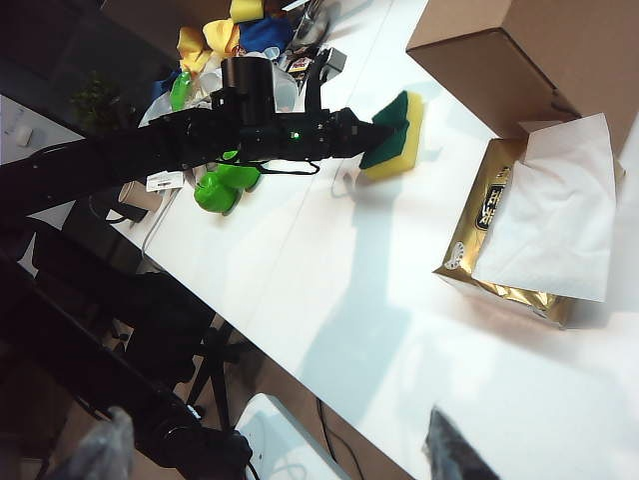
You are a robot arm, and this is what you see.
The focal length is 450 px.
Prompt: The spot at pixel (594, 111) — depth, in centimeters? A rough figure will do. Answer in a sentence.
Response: The estimated depth of the spot at pixel (594, 111) from the camera is 34 centimeters.

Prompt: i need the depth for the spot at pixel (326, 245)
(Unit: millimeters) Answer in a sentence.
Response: The distance between the lens and the spot at pixel (326, 245) is 633 millimeters.

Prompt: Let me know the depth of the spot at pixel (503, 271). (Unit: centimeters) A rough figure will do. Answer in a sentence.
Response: In camera coordinates, the spot at pixel (503, 271) has a depth of 35 centimeters.

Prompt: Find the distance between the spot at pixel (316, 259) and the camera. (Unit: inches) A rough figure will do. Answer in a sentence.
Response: The distance between the lens and the spot at pixel (316, 259) is 25 inches.

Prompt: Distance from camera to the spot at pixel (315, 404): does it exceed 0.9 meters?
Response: Yes

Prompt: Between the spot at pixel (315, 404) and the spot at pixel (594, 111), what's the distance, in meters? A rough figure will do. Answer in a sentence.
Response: The estimated distance from the spot at pixel (594, 111) to the spot at pixel (315, 404) is 1.55 meters.

